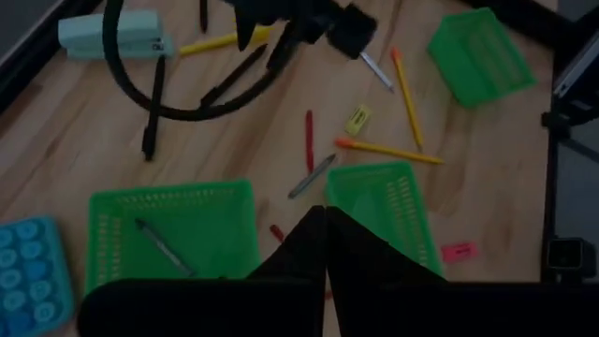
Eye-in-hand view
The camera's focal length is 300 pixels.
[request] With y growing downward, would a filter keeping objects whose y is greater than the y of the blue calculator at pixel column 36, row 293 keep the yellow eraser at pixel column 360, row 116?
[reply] No
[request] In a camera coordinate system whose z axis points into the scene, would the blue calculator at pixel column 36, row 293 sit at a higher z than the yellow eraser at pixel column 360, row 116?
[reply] No
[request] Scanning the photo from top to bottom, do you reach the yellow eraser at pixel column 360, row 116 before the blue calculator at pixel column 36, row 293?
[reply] Yes
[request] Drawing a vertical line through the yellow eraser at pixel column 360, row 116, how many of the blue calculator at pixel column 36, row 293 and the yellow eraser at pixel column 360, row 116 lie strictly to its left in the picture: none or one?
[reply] One
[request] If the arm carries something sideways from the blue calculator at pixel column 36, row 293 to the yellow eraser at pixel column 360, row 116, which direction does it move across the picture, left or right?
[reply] Right
